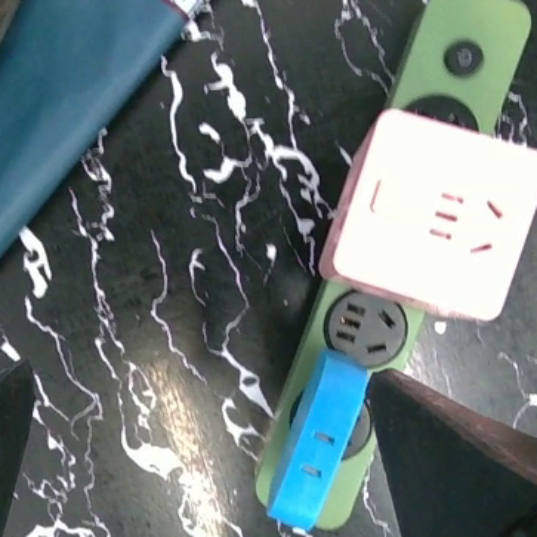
If I'm facing the camera, should I look to my right or left of the blue plug block at (333, 398) to find the green power strip? left
Of the blue plug block at (333, 398) and the green power strip, how many sit further left in the photo than the green power strip: none or one? one
